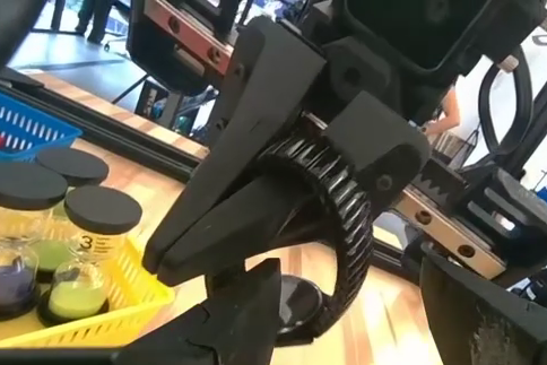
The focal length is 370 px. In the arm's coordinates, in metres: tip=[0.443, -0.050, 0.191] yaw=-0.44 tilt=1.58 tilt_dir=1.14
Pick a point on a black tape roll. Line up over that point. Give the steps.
Black tape roll: at (343, 225)
Spot straight below the gripper: (356, 270)
Error right in the image ≈ -0.011 m
Error up in the image ≈ -0.002 m
Image right, in the arm's axes = (cos(yaw), sin(yaw)) = (cos(-0.44), sin(-0.44)) = (0.905, -0.426)
Image up, in the arm's axes = (-sin(yaw), cos(yaw)) = (0.426, 0.905)
Move = error right × image right + error up × image up = -0.011 × (0.905, -0.426) + (-0.002) × (0.426, 0.905) = (-0.011, 0.003) m
New position = tip + move = (0.443, -0.050) + (-0.011, 0.003) = (0.432, -0.047) m
Distance to move = √((-0.011)² + 0.003²) = 0.011 m
Lined up to begin with (within 0.02 m)? 0.011 < 0.02, so yes
